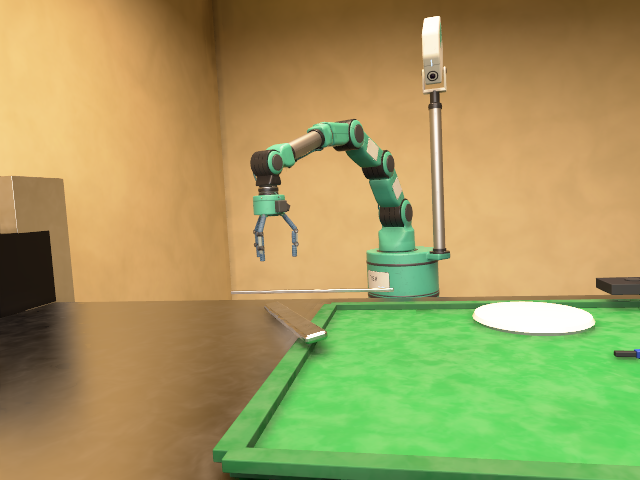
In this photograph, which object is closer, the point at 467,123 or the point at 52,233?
the point at 52,233

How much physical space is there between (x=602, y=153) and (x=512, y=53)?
107.1 cm

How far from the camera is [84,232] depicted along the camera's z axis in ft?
7.81

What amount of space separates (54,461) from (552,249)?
3909 mm

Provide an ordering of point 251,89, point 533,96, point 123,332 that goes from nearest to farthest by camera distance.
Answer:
point 123,332 < point 533,96 < point 251,89

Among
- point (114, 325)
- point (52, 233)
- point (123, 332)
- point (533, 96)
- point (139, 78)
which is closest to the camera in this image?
point (123, 332)

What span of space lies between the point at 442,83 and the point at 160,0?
2247 mm

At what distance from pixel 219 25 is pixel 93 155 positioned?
2.24 metres

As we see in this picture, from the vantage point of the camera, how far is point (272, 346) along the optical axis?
1.08 m

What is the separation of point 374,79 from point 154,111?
185.1 centimetres

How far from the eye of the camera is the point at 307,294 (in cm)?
420.7

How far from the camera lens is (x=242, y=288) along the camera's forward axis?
4.31 metres

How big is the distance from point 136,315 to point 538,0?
3827 millimetres

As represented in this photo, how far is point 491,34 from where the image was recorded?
374.1 centimetres

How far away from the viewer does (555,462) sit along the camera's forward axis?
1.648ft

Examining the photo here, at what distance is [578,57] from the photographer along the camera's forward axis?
364.3 centimetres

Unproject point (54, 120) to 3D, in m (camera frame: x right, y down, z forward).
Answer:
(-1.264, -0.569, 2.203)

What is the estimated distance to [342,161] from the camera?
4.04 meters

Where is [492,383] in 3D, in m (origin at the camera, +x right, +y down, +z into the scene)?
(0.284, 0.236, 0.762)

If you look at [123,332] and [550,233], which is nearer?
[123,332]

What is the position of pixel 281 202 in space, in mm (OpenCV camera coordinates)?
(-116, -113, 1392)

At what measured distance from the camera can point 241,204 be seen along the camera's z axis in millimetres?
4244

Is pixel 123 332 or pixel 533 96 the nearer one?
pixel 123 332
